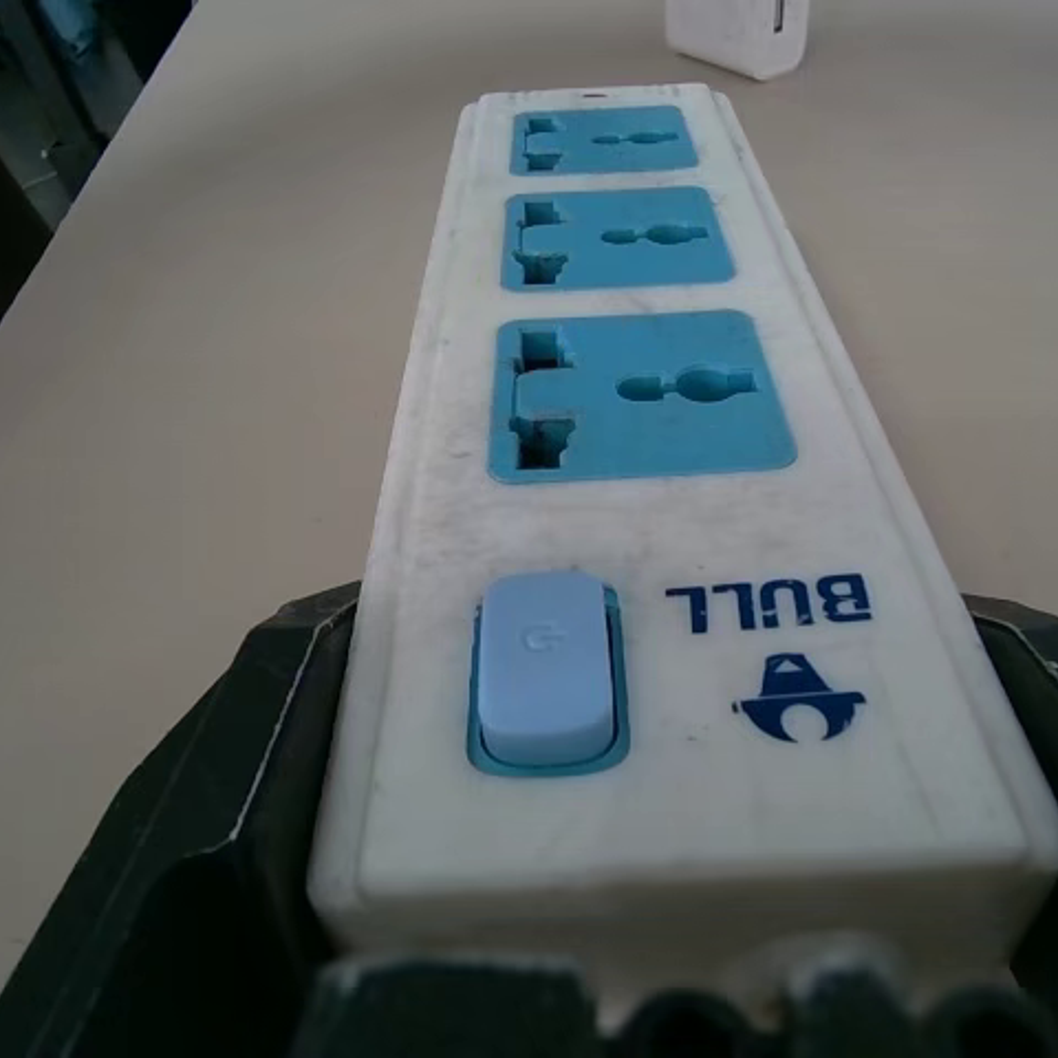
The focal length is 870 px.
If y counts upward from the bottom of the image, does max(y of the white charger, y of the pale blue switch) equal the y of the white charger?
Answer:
yes
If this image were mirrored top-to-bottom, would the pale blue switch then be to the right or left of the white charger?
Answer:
left
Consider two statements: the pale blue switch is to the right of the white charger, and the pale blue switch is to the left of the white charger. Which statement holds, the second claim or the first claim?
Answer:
the second claim
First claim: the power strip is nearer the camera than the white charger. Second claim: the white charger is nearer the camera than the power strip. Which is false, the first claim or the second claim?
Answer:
the second claim
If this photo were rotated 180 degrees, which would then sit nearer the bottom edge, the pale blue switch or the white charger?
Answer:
the white charger
